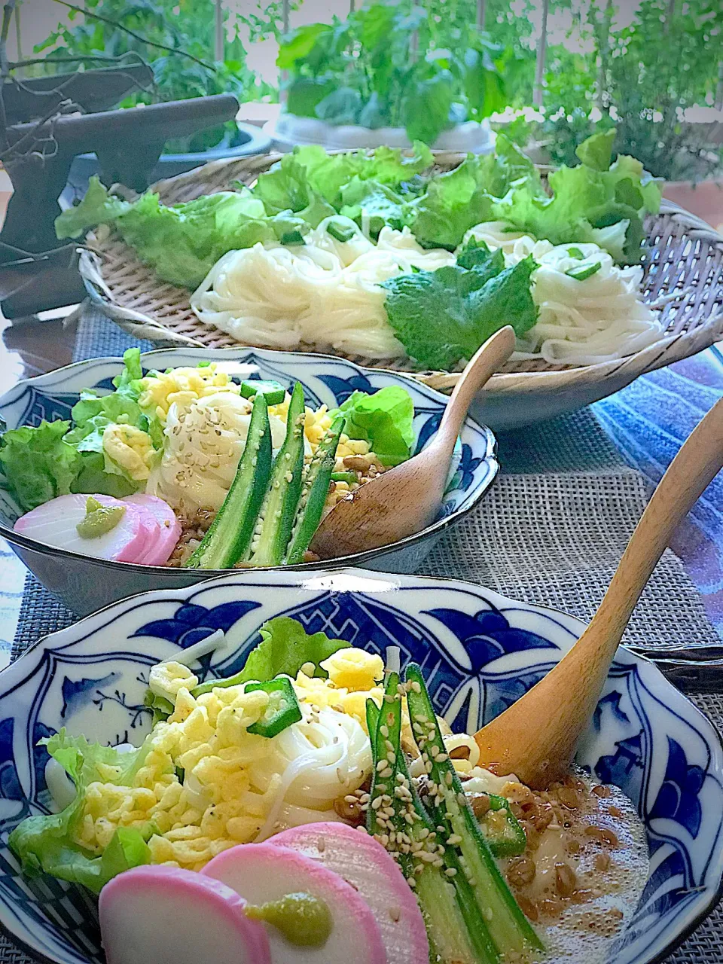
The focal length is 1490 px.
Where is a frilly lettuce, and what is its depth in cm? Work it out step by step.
Location: (534, 209)
Edge pixels: (410, 203), (660, 198)
Apparent size = √((660 - 410)² + (203 - 198)²) = 250 px
Physical size ≈ 15.5 cm
Distance = focal length × physical size / apparent size = 1490 × 15.5 / 250 = 92.4 cm
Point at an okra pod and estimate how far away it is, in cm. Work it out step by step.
Location: (464, 828)
Edge pixels: (406, 672), (519, 953)
Apparent size = √((519 - 406)² + (953 - 672)²) = 303 px
Physical size ≈ 9.6 cm
Distance = focal length × physical size / apparent size = 1490 × 9.6 / 303 = 47.2 cm
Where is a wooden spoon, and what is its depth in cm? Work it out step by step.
Location: (413, 477)
Edge pixels: (331, 558), (513, 330)
Apparent size = √((513 - 331)² + (558 - 330)²) = 292 px
Physical size ≈ 12.0 cm
Distance = focal length × physical size / apparent size = 1490 × 12.0 / 292 = 61.2 cm
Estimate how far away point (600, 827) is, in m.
0.496
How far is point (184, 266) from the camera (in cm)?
87.3
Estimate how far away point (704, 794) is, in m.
0.483
